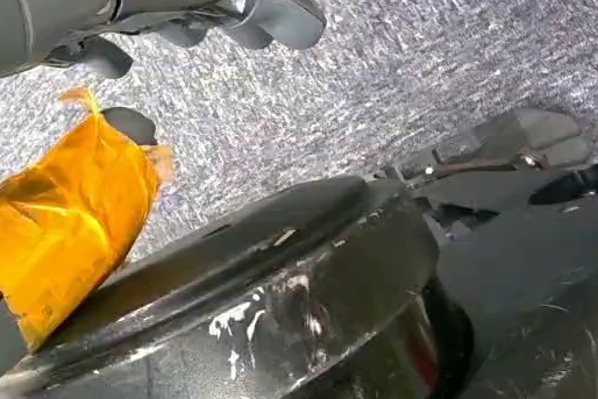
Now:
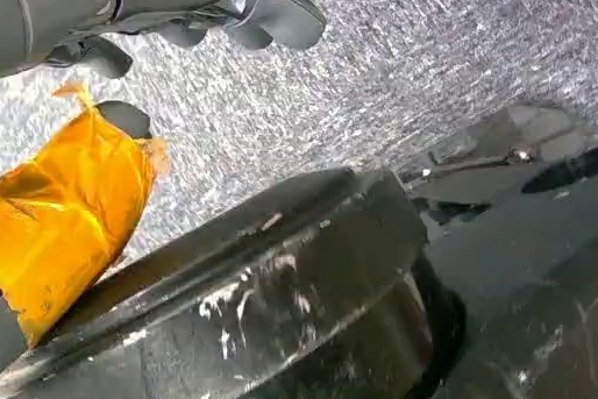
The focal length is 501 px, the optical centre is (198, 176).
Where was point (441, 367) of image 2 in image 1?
[448, 392]
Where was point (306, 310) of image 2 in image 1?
[317, 332]
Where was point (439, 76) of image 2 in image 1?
[447, 73]
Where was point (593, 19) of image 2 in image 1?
out of view
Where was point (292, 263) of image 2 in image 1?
[305, 284]
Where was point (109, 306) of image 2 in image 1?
[116, 316]
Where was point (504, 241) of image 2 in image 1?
[511, 256]
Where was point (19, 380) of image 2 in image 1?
[20, 386]
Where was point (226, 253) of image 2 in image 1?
[237, 268]
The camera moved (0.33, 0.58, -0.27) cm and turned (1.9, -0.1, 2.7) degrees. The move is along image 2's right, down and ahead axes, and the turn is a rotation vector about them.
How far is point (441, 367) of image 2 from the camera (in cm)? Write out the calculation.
In image 1: (448, 392)
Lens distortion: small
Corrected for the turn = (448, 392) rotated by (-1.9, 0.1, -2.7) degrees = (463, 400)
Shift in y = 400 - 367 = 33 px
Pixels from centre = 400 - 176 = 224 px
Depth = (focal length * move down - pixels from centre * move ahead) / shift = (501 * 0.58 - 224 * (-0.27)) / 33 = (290.58 - (-60.48)) / 33 = 351.06 / 33 = 10.6 cm
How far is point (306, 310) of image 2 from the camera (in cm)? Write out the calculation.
In image 1: (317, 332)
Lens distortion: small
Corrected for the turn = (317, 332) rotated by (-1.9, 0.1, -2.7) degrees = (327, 345)
Shift in y = 345 - 310 = 35 px
Pixels from centre = 345 - 176 = 169 px
Depth = (focal length * move down - pixels from centre * move ahead) / shift = (501 * 0.58 - 169 * (-0.27)) / 35 = (290.58 - (-45.63)) / 35 = 336.21 / 35 = 9.6 cm
